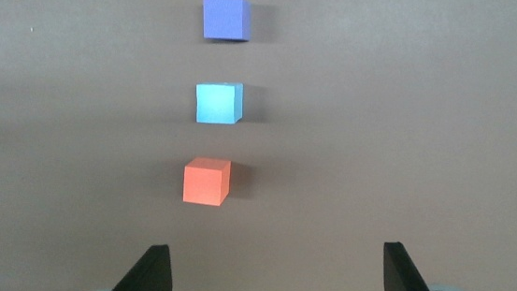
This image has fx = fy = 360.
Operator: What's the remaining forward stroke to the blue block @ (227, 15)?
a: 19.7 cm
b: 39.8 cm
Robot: b
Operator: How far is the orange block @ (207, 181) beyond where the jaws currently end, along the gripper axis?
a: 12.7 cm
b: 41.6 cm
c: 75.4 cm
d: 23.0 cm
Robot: b
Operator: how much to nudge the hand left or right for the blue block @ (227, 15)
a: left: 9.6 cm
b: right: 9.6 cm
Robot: a
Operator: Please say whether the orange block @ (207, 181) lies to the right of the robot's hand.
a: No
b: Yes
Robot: a
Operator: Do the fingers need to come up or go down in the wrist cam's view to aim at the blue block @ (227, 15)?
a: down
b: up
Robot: b
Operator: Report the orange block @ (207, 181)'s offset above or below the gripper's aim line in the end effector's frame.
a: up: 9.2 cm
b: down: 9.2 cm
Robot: b
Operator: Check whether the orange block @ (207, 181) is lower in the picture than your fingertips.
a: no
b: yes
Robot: a
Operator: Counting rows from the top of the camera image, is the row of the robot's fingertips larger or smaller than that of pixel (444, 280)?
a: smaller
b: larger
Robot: a
